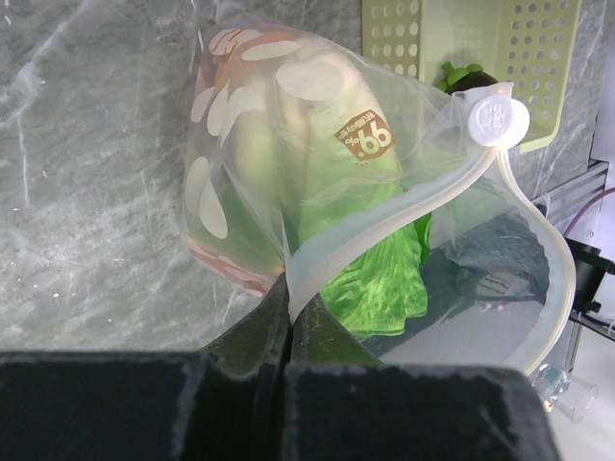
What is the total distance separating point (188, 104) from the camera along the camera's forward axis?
0.310 meters

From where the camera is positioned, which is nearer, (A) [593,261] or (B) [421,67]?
(B) [421,67]

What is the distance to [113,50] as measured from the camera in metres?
0.274

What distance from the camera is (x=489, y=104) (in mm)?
122

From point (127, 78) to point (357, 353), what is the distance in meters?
0.274

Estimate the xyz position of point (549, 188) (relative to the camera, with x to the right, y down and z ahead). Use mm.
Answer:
(373, -64, 628)

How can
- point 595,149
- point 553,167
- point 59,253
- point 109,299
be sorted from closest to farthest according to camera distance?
point 59,253
point 109,299
point 553,167
point 595,149

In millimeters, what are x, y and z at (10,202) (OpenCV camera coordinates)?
(-193, -18, 271)

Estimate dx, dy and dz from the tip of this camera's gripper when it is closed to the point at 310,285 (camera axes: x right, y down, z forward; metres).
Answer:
(0.004, -0.004, -0.038)

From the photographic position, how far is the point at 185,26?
11.49 inches

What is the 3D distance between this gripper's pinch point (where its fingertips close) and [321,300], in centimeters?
3.4

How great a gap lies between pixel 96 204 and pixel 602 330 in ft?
2.875

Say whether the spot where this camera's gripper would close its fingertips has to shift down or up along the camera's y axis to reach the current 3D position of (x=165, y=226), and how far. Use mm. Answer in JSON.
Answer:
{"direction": "up", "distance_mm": 22}

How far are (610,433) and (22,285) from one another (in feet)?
3.889

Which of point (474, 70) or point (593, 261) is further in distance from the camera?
point (593, 261)

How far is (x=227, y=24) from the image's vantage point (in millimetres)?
305

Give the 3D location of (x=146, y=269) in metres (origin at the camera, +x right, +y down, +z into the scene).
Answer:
(-0.128, 0.031, 0.333)

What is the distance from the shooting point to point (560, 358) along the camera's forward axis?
885mm

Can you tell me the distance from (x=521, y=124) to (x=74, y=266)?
30.1 centimetres

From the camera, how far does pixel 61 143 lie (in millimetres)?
275

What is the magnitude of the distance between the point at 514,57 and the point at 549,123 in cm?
8.3

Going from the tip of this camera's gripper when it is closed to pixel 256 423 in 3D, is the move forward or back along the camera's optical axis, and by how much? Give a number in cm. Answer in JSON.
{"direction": "back", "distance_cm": 9.8}

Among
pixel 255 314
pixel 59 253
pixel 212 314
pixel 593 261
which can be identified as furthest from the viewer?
pixel 593 261

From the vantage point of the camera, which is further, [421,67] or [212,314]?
[212,314]

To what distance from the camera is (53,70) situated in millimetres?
260

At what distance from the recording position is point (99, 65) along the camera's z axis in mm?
272

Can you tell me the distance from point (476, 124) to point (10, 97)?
270 millimetres
